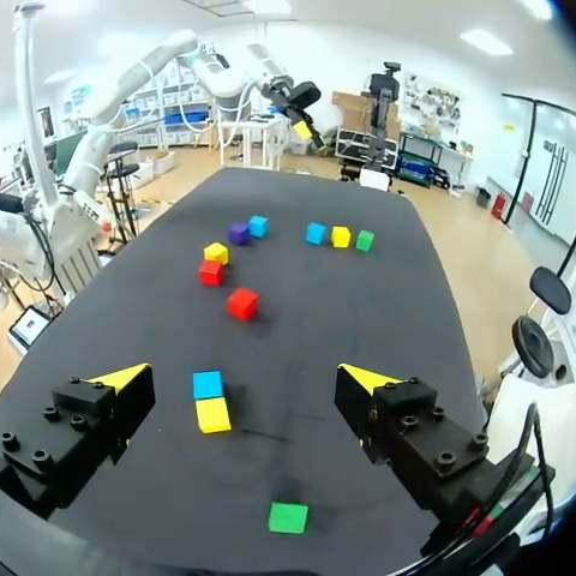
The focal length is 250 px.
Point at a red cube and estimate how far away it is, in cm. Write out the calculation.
Location: (241, 303)
Edge pixels: (236, 317), (249, 290)
Apparent size = √((249 - 236)² + (317 - 290)²) = 30 px
Actual size ≈ 4.2 cm
Distance from the camera = focal length × actual size / apparent size = 250 × 4.2 / 30 = 35.0 cm
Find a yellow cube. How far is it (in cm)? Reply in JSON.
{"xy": [213, 411], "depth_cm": 22.8}
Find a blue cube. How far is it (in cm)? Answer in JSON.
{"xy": [207, 383], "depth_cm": 25.0}
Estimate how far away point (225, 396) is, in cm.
26.9
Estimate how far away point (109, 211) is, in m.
0.64
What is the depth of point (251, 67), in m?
0.47
